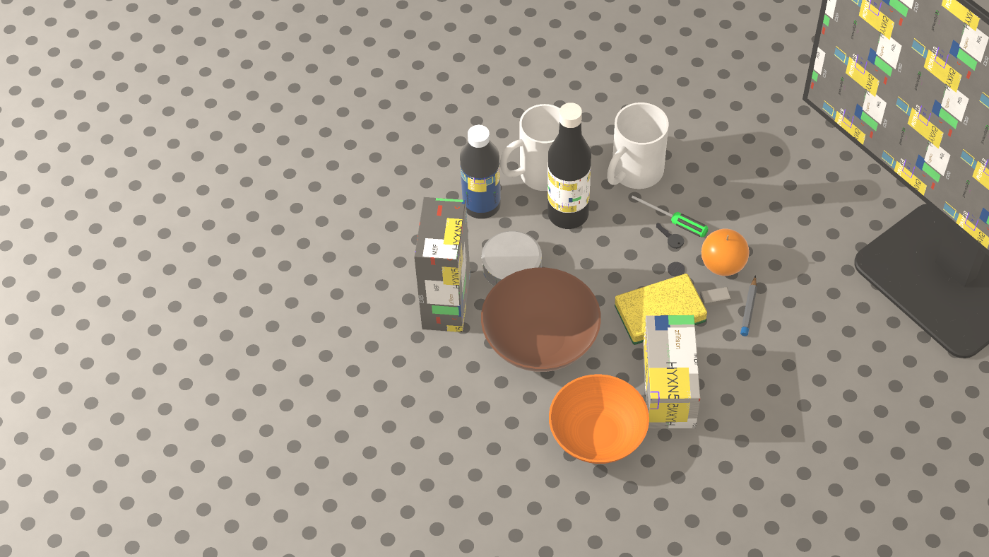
### Depth estimate for the bowl at (540, 319), please. Measure in meters.
2.37m

### Distance, the sponge at (659, 303) to the mug at (534, 145), in meters?
0.29m

### Let me check the distance from the spot at (711, 335) to the bottle at (480, 174). Measure in meters.
0.39m

### How far from the camera would you say the sponge at (659, 303) is, in meters?
2.36m

### Estimate depth: the mug at (534, 145). Measure in meters.
2.42m

